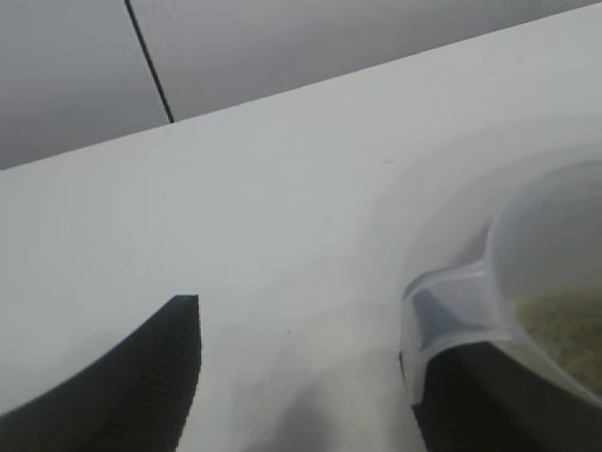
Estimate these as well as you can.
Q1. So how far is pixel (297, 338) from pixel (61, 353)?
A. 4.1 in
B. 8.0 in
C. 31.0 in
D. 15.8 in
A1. A

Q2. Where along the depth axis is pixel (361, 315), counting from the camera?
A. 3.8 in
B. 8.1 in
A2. B

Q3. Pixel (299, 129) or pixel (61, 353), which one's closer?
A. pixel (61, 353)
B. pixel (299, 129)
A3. A

